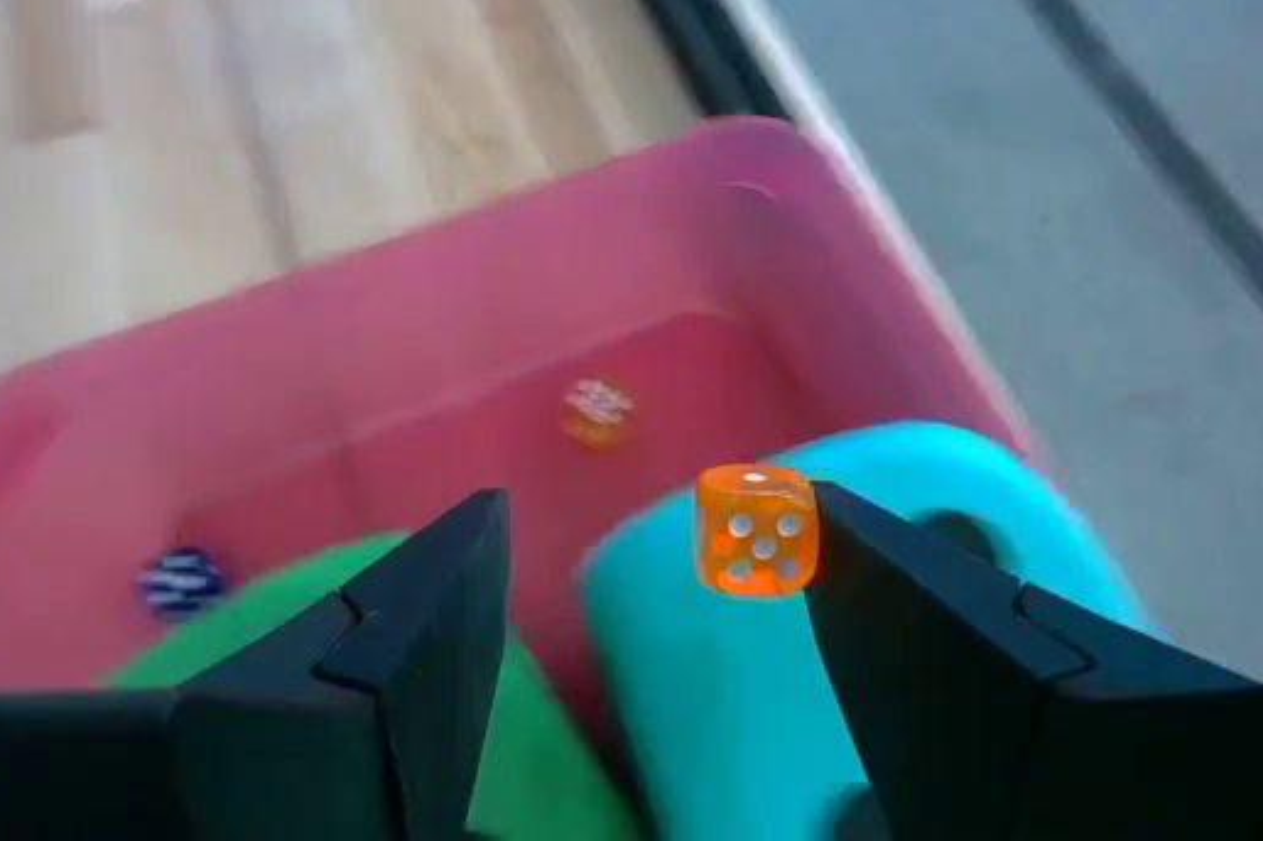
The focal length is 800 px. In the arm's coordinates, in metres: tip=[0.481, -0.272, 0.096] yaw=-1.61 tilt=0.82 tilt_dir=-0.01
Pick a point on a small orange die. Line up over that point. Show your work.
Small orange die: pixel (759, 543)
Where the gripper would land: (670, 535)
Offset right in the image ≈ 0.010 m
Offset up in the image ≈ -0.004 m
Image right, in the arm's axes = (cos(yaw), sin(yaw)) = (cos(-1.61), sin(-1.61)) = (-0.039, -0.999)
Image up, in the arm's axes = (-sin(yaw), cos(yaw)) = (0.999, -0.039)
Move = offset right · image right + offset up · image up = 0.010 · (-0.039, -0.999) + (-0.004) · (0.999, -0.039) = (-0.004, -0.010) m
Target = tip + move = (0.481, -0.272) + (-0.004, -0.010) = (0.477, -0.282) m
Distance to move = √((-0.004)² + (-0.010)²) = 0.011 m
Lined up already (within 0.02 m)? 0.011 < 0.02, so yes
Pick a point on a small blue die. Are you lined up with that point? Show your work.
Small blue die: pixel (182, 582)
Where the gripper would land: (670, 535)
Offset right in the image ≈ -0.109 m
Offset up in the image ≈ 0.012 m (measured parallel to the ground, though from here the point appears below the landing spot)
Image right, in the arm's axes = (cos(yaw), sin(yaw)) = (cos(-1.61), sin(-1.61)) = (-0.039, -0.999)
Image up, in the arm's axes = (-sin(yaw), cos(yaw)) = (0.999, -0.039)
Move = offset right · image right + offset up · image up = -0.109 · (-0.039, -0.999) + 0.012 · (0.999, -0.039) = (0.016, 0.108) m
Target = tip + move = (0.481, -0.272) + (0.016, 0.108) = (0.497, -0.164) m
Distance to move = √(0.016² + 0.108²) = 0.109 m
Lined up (within 0.02 m)? 0.109 ≥ 0.02, so no
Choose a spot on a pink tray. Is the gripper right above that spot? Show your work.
Pink tray: pixel (273, 425)
Where the gripper would land: (670, 535)
Offset right in the image ≈ -0.090 m
Offset up in the image ≈ 0.049 m
Image right, in the arm's axes = (cos(yaw), sin(yaw)) = (cos(-1.61), sin(-1.61)) = (-0.039, -0.999)
Image up, in the arm's axes = (-sin(yaw), cos(yaw)) = (0.999, -0.039)
Move = offset right · image right + offset up · image up = -0.090 · (-0.039, -0.999) + 0.049 · (0.999, -0.039) = (0.052, 0.088) m
Target = tip + move = (0.481, -0.272) + (0.052, 0.088) = (0.533, -0.184) m
Distance to move = √(0.052² + 0.088²) = 0.102 m
Lined up (within 0.02 m)? 0.102 ≥ 0.02, so no
